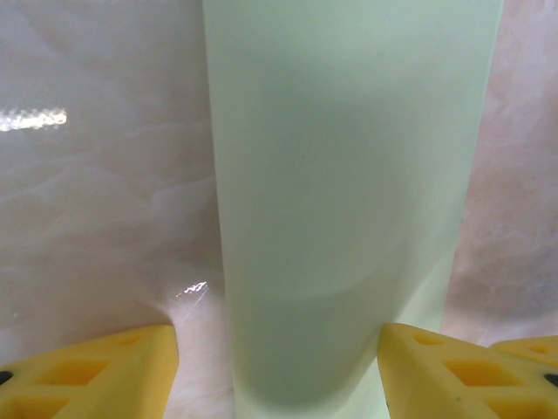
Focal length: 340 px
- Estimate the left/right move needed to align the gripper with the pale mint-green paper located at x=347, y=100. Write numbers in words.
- Right seventeen millimetres
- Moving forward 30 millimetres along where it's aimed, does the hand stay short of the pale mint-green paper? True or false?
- False
